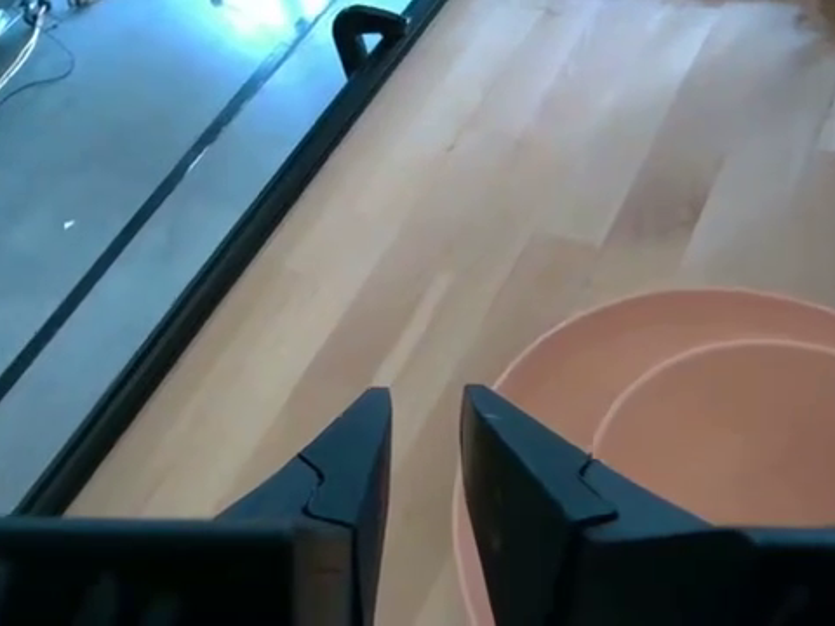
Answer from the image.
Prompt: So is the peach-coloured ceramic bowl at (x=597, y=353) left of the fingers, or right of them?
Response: right

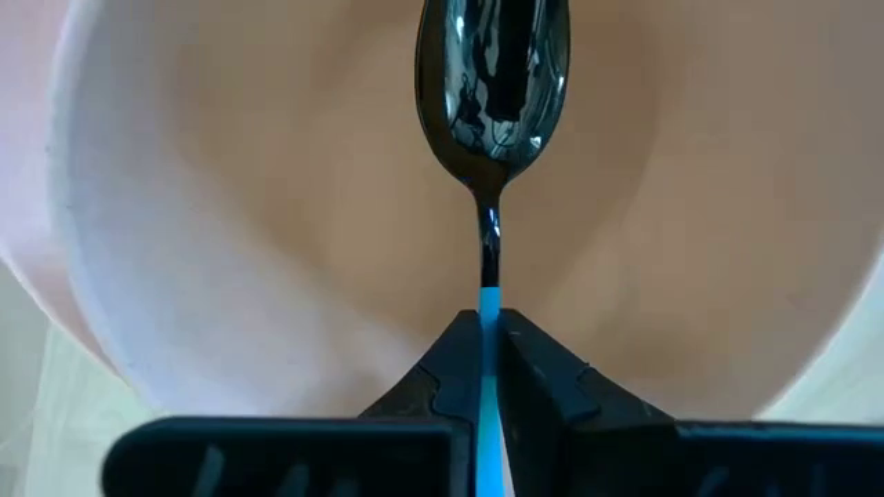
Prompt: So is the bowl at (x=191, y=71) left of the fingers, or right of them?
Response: left

